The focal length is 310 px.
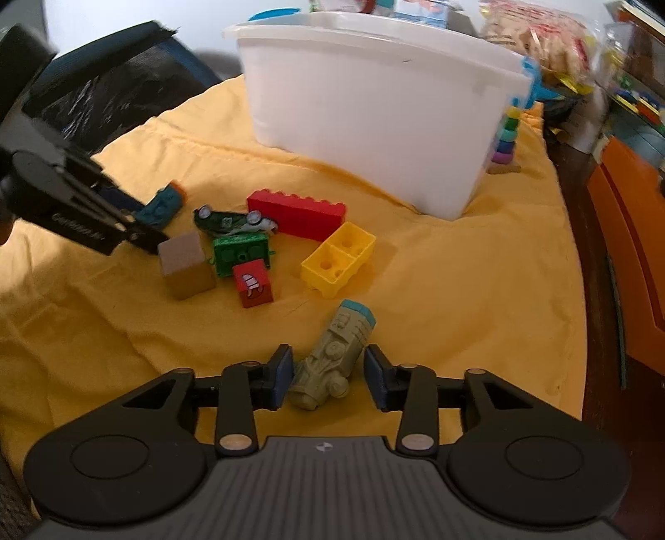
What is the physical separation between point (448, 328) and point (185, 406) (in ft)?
0.505

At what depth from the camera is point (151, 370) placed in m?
0.154

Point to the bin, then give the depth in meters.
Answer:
(374, 112), 0.205 meters

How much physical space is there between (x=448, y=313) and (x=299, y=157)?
0.644ft

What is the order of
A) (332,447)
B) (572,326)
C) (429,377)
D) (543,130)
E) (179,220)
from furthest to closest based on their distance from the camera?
(543,130) → (179,220) → (572,326) → (429,377) → (332,447)

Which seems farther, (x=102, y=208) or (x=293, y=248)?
(x=293, y=248)

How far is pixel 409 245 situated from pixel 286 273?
0.089 meters

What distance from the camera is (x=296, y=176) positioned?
0.268m

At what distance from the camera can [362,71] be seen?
0.184m

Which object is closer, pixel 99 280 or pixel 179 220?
pixel 99 280

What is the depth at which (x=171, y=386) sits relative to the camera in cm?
7.8

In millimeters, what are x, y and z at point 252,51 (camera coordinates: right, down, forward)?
(-67, -201, 221)

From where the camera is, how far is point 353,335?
15.5 cm

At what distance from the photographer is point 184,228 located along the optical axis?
22.5 centimetres

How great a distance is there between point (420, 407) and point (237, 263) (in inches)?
6.00

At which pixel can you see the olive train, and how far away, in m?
(333,362), 0.148 m

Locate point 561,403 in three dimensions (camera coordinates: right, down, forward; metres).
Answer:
(0.147, 0.080, 0.143)

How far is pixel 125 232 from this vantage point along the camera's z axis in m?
0.150

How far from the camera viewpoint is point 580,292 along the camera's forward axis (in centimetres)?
19.8
